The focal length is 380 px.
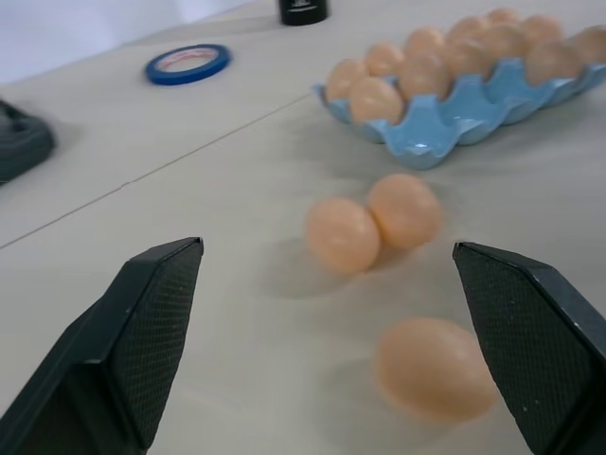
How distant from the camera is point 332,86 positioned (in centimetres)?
31.0

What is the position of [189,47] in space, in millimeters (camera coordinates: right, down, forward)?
(-160, -260, 536)

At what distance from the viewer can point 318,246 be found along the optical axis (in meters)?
0.195

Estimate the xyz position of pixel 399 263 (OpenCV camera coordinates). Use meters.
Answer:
(0.054, 0.020, 0.206)

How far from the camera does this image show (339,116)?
31.3cm

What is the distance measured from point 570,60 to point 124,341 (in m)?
0.356

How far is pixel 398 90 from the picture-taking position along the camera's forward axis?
30.6cm

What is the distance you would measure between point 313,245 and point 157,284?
5.14 inches

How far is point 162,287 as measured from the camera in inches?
2.90

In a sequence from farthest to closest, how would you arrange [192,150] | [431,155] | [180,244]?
[192,150], [431,155], [180,244]

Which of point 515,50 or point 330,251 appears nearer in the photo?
point 330,251

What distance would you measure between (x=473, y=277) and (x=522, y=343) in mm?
23

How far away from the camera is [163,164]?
318 millimetres

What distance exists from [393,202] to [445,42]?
0.199 m

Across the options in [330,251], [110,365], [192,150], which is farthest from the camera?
[192,150]

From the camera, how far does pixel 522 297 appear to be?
0.073 meters

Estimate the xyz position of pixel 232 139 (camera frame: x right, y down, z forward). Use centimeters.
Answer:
(-6.1, -7.9, 33.4)

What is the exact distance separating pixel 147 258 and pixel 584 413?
8.2cm

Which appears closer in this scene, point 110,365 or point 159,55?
point 110,365

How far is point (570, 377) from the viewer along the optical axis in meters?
0.061

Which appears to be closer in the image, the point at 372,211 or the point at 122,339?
the point at 122,339

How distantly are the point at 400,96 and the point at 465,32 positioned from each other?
95mm

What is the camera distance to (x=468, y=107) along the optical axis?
288 mm
